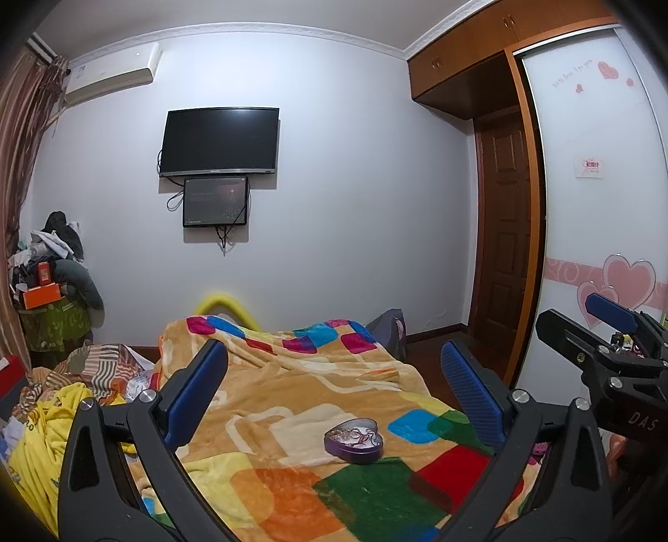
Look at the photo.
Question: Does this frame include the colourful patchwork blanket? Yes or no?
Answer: yes

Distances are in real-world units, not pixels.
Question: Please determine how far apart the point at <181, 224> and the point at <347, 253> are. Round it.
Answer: 1.1 metres

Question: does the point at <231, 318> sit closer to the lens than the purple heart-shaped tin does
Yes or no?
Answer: no

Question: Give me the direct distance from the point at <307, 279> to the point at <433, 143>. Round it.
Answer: 1.5 metres

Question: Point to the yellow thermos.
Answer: I can't spot any yellow thermos.

